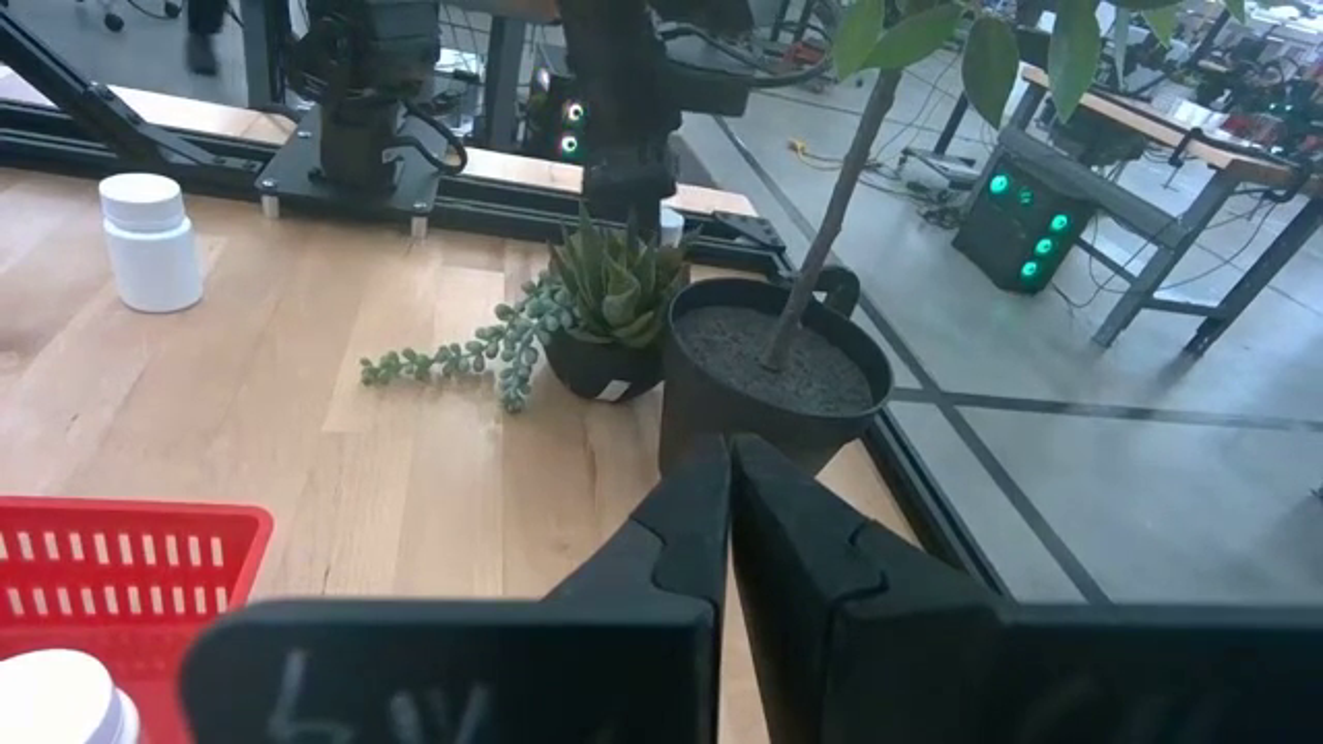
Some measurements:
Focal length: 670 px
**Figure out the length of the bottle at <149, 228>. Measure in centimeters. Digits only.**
7.6

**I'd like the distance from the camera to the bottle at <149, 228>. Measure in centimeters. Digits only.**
36.6

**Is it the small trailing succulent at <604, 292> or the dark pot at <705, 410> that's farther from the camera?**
small trailing succulent

